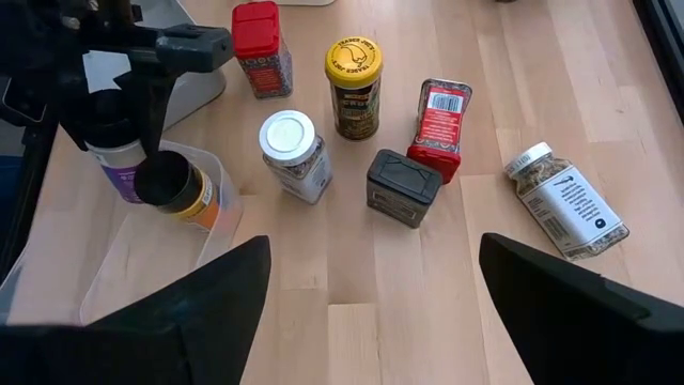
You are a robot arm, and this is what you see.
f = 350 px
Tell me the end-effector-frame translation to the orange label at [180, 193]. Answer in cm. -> The hand-frame displacement from the fingertips to the orange label at [180, 193] is 13.2 cm left, 3.7 cm down and 14.9 cm forward.
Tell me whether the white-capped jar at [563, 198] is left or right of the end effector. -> For the white-capped jar at [563, 198], it's right.
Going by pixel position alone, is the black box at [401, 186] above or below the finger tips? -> The black box at [401, 186] appears above the finger tips in the camera image.
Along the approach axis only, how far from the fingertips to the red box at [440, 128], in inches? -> I'd say 8.5 in.
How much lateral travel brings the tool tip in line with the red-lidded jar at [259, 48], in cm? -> Roughly 9.0 cm left.
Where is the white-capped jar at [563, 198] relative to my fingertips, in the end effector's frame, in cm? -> The gripper should go 18.8 cm right, 5.7 cm down and 18.9 cm forward.
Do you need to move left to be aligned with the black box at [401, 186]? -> Nope.
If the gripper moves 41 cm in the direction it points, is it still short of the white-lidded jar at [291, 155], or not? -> Nope.
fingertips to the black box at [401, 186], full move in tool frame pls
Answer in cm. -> In the tool frame, the offset from the fingertips to the black box at [401, 186] is 3.8 cm right, 3.9 cm down and 16.9 cm forward.
